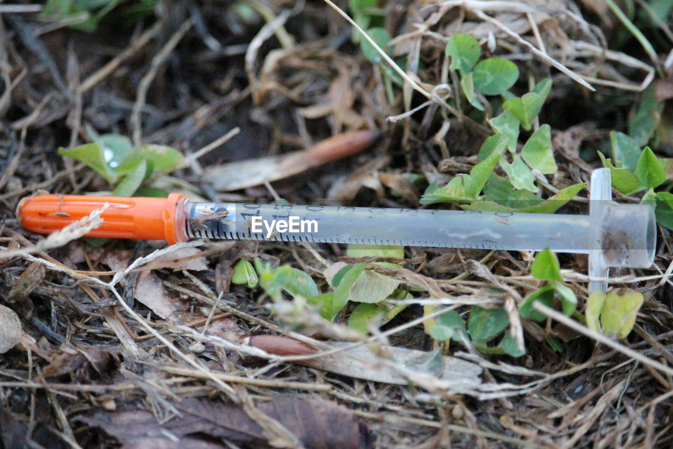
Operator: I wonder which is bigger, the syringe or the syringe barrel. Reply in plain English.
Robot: Larger one: the syringe.
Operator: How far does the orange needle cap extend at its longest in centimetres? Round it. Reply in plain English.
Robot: Probably 3 cm.
